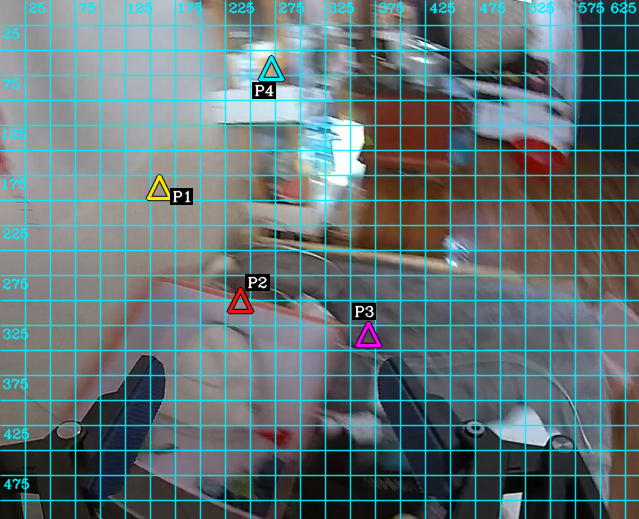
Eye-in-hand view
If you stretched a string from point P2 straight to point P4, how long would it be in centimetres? ~39.3 cm
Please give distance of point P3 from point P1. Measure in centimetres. ~42.2 cm
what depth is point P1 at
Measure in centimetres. ~48.8 cm
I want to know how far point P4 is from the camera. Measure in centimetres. ~51.7 cm
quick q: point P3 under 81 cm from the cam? yes
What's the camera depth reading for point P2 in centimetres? ~49.7 cm
